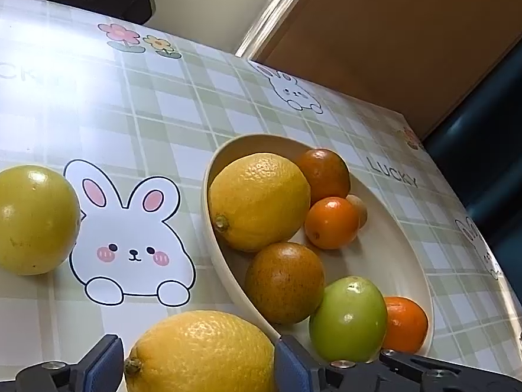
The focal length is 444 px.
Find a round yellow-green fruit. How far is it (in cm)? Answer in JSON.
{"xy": [29, 219], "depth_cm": 16.5}
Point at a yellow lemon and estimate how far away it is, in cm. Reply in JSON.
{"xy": [203, 374], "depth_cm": 14.7}
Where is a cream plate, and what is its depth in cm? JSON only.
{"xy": [382, 258], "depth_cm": 33.1}
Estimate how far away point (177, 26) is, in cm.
121.2
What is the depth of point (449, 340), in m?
0.33
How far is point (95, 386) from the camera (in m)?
0.11
